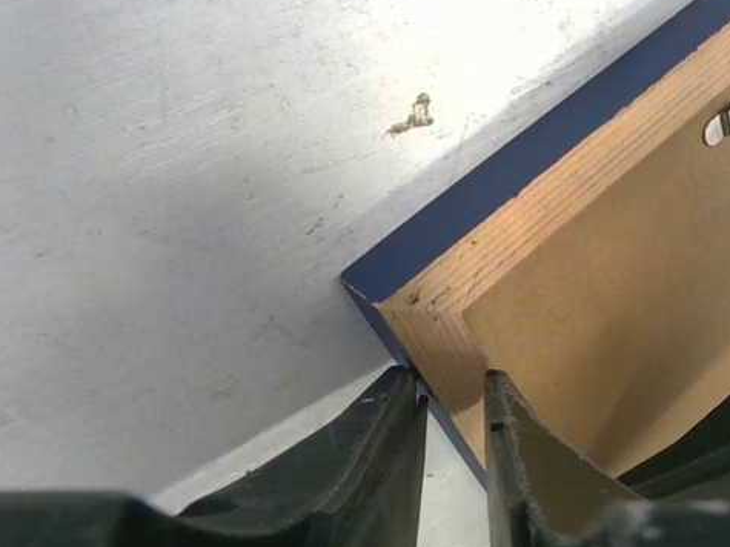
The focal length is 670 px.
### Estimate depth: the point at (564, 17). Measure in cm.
15

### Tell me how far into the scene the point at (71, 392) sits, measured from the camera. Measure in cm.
13

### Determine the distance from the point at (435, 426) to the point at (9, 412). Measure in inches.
4

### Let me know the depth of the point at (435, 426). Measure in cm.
18

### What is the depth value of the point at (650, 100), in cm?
15

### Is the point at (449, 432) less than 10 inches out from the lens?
yes

